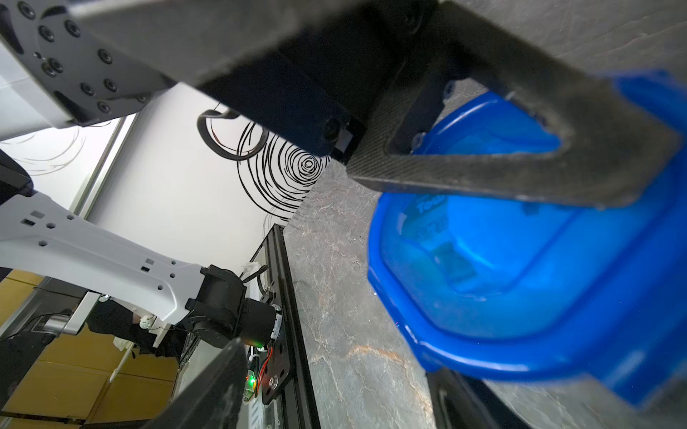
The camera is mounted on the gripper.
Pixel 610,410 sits 12.3 centimetres from the camera.
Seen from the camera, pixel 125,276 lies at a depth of 27.9 centimetres.
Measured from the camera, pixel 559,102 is 5.4 centimetres away.
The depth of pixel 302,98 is 7.7 centimetres.
